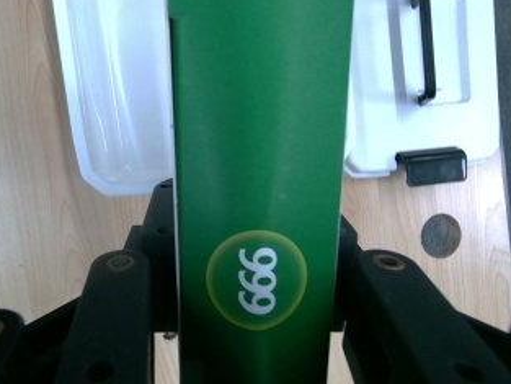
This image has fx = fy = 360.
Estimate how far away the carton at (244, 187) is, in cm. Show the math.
Actual size ≈ 3.0 cm
Edge pixels: (177, 187), (340, 187)
Apparent size = 340 − 177 = 163 px
Distance from the camera = focal length × actual size / apparent size = 360 × 3.0 / 163 = 6.6 cm
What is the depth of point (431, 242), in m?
0.383
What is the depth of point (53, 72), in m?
0.325
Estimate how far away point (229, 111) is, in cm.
6.1
